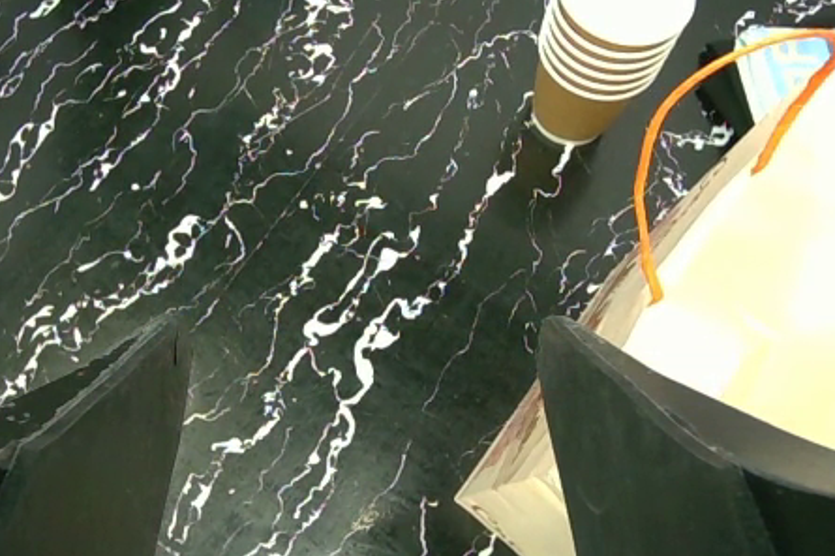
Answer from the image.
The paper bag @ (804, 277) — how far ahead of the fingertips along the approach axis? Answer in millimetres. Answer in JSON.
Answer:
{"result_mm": 90}
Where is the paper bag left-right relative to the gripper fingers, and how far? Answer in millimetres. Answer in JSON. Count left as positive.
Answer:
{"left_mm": -172}
